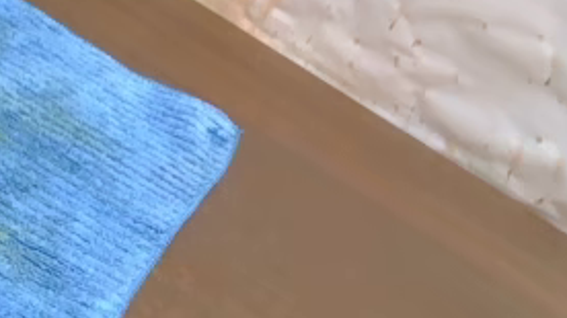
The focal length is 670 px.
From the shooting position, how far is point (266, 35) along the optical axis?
627 mm

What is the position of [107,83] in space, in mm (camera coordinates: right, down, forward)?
(-116, -51, 439)

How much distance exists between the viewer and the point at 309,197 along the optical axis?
1.538ft

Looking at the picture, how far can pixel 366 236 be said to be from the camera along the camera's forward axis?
467mm

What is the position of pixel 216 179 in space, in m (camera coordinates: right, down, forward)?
(-0.042, 0.012, 0.423)

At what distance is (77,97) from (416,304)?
25.3 cm

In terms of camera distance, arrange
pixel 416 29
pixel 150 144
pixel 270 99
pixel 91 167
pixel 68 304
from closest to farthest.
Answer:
pixel 68 304, pixel 91 167, pixel 150 144, pixel 270 99, pixel 416 29

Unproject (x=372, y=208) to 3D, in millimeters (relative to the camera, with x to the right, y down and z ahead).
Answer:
(67, 36, 501)

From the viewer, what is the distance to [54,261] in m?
0.313

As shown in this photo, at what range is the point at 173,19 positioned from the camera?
1.856 ft

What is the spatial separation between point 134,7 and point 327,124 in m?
0.189

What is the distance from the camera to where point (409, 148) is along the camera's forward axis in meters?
0.614

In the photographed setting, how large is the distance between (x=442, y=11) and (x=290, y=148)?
0.667 feet

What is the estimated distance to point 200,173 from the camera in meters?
0.419

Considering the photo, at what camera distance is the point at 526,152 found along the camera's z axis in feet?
2.070

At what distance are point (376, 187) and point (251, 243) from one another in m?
0.162

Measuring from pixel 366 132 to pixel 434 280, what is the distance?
16.7cm

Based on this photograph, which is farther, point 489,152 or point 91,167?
point 489,152

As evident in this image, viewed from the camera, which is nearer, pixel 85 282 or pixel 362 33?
pixel 85 282

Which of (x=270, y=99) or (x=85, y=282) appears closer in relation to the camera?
(x=85, y=282)

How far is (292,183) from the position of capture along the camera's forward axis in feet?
1.539

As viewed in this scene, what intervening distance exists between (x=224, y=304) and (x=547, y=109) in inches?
15.54

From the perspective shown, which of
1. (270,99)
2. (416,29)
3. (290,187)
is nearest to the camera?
(290,187)
